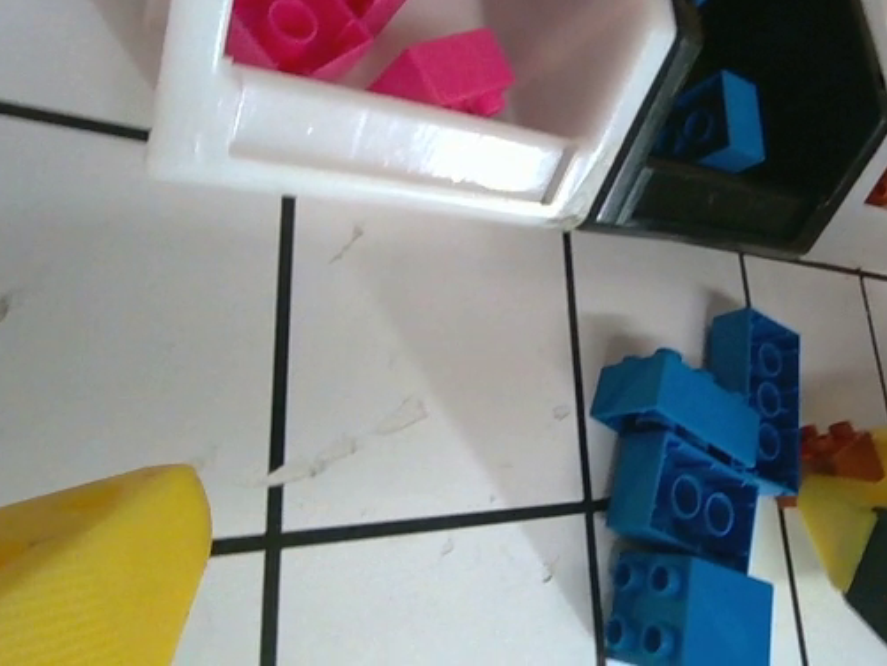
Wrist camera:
How much higher or lower than the tool line is the magenta brick located at (x=459, y=73), as seen by the wrist camera (centimetres)? No need to be exact. 3 cm up.
Horizontal alignment with the square blue plastic brick located at (x=687, y=611) requires moving which way, left or right? Right.
In this picture, the magenta brick located at (x=459, y=73) is left of the gripper or right? Left.
At what distance from the camera does the square blue plastic brick located at (x=687, y=611) appear (centimetres)? No need to be exact. 20 cm.
My hand camera: how far up or down to the square blue plastic brick located at (x=687, y=611) from my aim (centimetres)? No need to be exact. 11 cm down.
how far do the fingers have to go forward to get to the magenta brick located at (x=459, y=73)
Answer in centimetres. No need to be exact. 13 cm.
